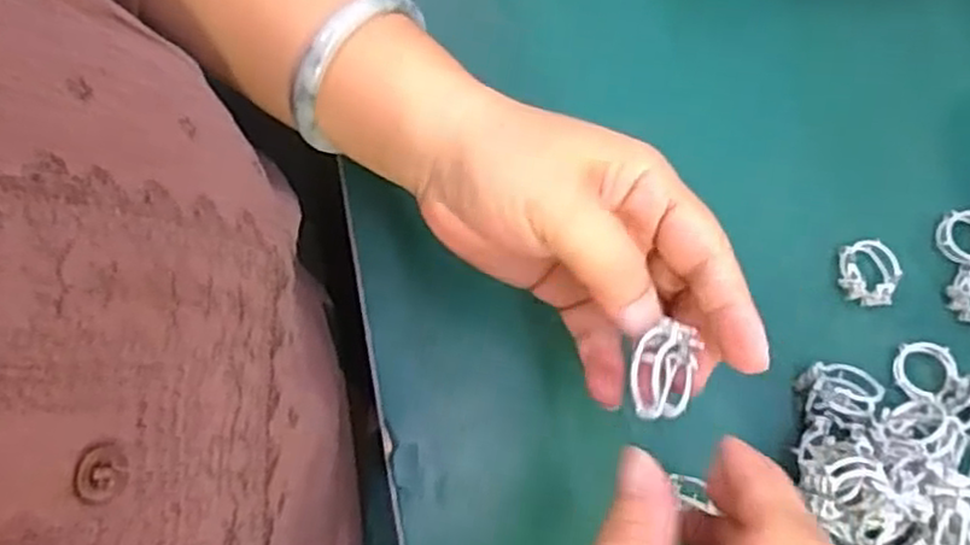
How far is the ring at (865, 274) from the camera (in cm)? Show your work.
Opposite edges: (870, 239), (870, 308)
Real size ≈ 3.2 cm
Size in pixels = 308 − 239 = 69 px
Focal length ≈ 780 px
Depth = focal length × real size ÷ size in pixels = 780 × 3.2 ÷ 69 = 36.2 cm
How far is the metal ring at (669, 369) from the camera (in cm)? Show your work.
Opposite edges: (666, 317), (666, 420)
Real size ≈ 3.3 cm
Size in pixels = 420 − 317 = 103 px
Depth = focal length × real size ÷ size in pixels = 780 × 3.3 ÷ 103 = 25.0 cm
